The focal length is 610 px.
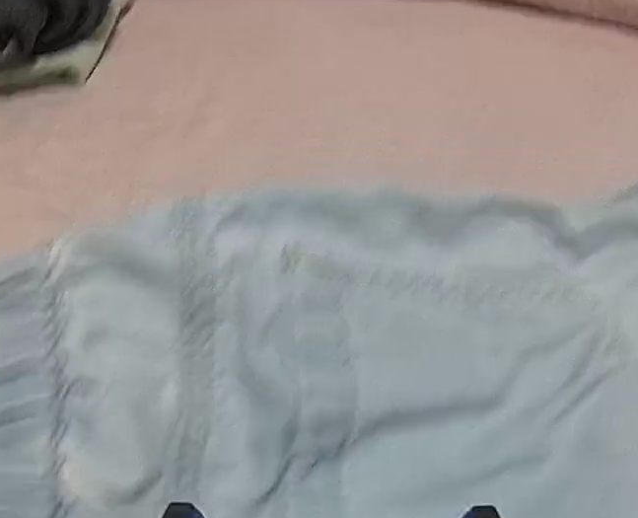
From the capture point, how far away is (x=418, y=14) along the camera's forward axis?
457 mm

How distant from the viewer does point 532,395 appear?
0.155 m

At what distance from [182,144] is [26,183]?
73mm

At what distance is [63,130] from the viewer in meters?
0.285

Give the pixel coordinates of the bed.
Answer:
(438, 117)

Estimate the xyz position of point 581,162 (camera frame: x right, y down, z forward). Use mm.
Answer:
(131, -53, 288)

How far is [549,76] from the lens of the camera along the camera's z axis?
0.385 meters

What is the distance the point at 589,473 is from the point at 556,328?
46 millimetres

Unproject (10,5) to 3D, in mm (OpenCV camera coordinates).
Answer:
(-170, -149, 290)

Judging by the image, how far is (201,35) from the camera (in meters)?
0.399

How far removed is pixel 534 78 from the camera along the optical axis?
0.377 m

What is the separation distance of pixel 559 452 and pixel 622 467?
0.021 meters

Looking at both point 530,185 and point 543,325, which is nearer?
point 543,325

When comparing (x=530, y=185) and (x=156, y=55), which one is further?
(x=156, y=55)

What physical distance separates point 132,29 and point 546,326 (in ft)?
1.200

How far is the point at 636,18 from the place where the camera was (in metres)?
0.501

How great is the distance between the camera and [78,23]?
33.1 cm

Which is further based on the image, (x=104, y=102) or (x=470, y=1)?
(x=470, y=1)
